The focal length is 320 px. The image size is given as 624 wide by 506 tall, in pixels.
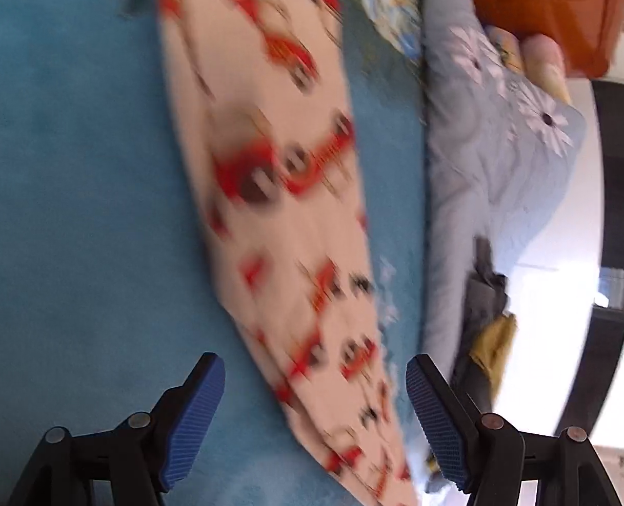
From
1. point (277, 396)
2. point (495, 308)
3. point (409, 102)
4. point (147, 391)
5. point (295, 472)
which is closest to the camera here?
point (147, 391)

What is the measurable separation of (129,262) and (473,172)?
43.8 cm

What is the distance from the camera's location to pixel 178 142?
0.144 m

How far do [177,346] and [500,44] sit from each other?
117.6cm

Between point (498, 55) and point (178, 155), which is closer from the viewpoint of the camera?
point (178, 155)

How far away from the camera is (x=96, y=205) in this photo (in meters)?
0.115

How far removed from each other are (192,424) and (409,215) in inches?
13.98

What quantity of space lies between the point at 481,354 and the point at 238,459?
1.397 feet

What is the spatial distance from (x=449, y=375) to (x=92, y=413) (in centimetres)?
51.4

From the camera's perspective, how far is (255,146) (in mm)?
149

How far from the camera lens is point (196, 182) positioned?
5.88 inches

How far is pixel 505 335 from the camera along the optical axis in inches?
20.74

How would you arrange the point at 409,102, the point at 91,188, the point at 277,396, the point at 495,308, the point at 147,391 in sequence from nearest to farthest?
the point at 91,188 < the point at 147,391 < the point at 277,396 < the point at 409,102 < the point at 495,308

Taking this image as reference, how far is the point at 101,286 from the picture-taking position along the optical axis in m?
0.119

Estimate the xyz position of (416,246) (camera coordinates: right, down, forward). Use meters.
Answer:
(0.140, -0.010, 0.406)

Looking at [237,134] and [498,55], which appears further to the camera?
[498,55]

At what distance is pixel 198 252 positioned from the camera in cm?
16.1

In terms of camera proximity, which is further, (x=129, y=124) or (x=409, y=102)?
(x=409, y=102)

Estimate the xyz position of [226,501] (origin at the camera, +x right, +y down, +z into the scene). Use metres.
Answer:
(-0.065, 0.184, 0.174)

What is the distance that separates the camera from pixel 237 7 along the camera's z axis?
0.129 m

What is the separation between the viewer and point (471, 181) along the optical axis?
403mm

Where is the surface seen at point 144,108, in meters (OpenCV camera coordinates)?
(-0.081, -0.071, 0.126)

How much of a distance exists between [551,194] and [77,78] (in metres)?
1.109
